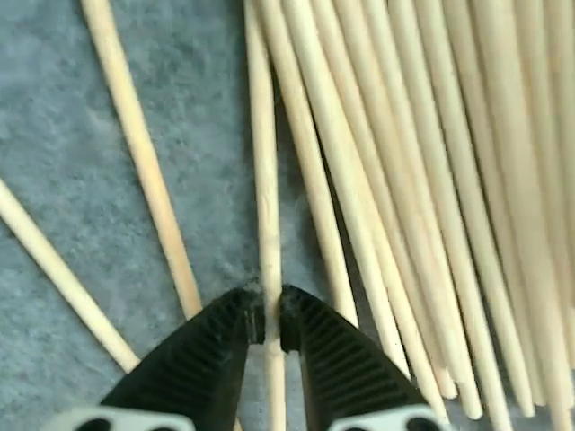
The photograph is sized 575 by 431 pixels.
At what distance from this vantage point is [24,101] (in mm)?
104

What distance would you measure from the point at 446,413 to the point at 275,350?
6.6 centimetres

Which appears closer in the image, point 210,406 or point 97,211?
point 210,406

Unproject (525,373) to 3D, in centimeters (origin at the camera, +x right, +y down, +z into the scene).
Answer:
(7.2, 5.0, 12.8)

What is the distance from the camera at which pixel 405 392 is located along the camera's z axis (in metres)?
0.083

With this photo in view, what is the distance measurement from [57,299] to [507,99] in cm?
13.9

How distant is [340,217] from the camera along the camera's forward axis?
114 mm

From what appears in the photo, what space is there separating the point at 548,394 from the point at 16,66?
0.596ft

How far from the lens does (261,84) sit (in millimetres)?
101

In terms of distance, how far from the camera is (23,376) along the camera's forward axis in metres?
0.137

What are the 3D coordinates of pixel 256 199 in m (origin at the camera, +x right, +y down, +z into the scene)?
(-0.012, -0.005, 0.113)

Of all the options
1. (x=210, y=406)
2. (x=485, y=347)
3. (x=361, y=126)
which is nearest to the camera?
(x=210, y=406)

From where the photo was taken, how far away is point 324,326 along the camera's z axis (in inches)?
4.05

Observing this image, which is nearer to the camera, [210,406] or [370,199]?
[210,406]

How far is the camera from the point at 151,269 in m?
0.122

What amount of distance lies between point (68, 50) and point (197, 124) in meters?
0.035

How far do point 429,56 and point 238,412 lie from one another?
4.94 inches

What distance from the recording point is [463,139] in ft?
0.338

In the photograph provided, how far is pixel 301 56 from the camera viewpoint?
3.85 inches

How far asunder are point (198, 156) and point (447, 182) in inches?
2.63

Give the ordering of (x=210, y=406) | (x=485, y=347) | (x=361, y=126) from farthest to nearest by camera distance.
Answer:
(x=485, y=347)
(x=361, y=126)
(x=210, y=406)

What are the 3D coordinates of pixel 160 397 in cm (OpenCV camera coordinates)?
(-2.7, 3.6, 8.0)
